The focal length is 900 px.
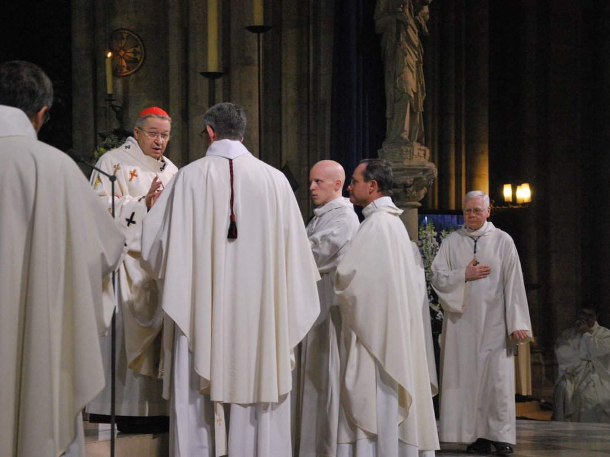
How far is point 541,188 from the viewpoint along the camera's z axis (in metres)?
14.2

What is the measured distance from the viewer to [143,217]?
4.77m

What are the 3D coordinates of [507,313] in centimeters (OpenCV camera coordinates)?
(144, 60, 636)

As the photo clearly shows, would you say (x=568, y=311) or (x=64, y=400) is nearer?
(x=64, y=400)

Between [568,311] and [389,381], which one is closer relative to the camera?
[389,381]

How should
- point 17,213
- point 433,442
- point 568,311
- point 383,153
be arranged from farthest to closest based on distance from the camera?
point 568,311 > point 383,153 > point 433,442 > point 17,213

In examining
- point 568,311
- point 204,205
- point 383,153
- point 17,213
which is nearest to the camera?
point 17,213

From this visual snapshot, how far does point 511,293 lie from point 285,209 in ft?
8.44

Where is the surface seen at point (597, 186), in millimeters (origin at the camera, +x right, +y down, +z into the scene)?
(4817, -694, 14763)

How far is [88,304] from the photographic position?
9.90 feet

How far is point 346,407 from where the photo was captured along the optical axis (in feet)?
15.8

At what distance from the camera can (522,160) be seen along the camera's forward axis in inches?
564

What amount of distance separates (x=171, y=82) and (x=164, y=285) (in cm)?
433

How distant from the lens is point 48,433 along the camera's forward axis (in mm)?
2891

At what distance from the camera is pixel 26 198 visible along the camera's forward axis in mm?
2946

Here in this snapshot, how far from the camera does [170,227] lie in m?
4.16

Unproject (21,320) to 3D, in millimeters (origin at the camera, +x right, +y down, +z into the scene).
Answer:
(-927, 300, 2948)

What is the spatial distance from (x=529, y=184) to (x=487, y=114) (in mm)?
1320

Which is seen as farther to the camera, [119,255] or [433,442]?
[433,442]

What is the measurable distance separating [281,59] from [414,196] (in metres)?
2.44

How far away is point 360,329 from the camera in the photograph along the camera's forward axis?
489 cm

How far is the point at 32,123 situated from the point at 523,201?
1075 cm

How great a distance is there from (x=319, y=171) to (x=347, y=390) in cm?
138
